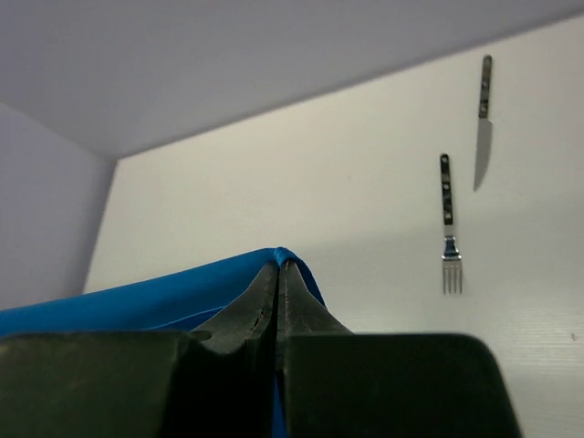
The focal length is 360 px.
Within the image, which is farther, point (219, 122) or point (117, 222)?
point (117, 222)

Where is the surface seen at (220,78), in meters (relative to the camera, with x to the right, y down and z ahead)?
(-0.138, -0.269, 0.674)

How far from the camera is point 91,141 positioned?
884mm

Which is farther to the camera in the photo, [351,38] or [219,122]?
[219,122]

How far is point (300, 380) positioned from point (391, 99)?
679mm

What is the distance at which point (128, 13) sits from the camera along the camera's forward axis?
553 mm

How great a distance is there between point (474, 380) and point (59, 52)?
79.7 centimetres

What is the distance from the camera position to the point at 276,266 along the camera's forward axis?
0.440 feet

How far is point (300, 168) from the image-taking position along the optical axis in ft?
2.225

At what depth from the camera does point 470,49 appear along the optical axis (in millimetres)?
594

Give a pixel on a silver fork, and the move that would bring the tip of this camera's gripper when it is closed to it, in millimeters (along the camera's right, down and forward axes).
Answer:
(449, 223), offset (225, -17, 358)

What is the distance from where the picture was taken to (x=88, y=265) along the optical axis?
89.4 cm

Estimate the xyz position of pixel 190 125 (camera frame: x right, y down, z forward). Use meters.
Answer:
(-0.233, -0.216, 0.810)

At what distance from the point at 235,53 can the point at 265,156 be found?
0.200 m

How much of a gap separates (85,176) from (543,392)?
1.016m

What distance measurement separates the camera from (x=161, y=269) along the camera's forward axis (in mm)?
743

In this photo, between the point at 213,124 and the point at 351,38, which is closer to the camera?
the point at 351,38

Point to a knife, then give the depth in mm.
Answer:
(481, 123), 547 mm

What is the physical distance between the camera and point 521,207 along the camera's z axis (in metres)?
0.476
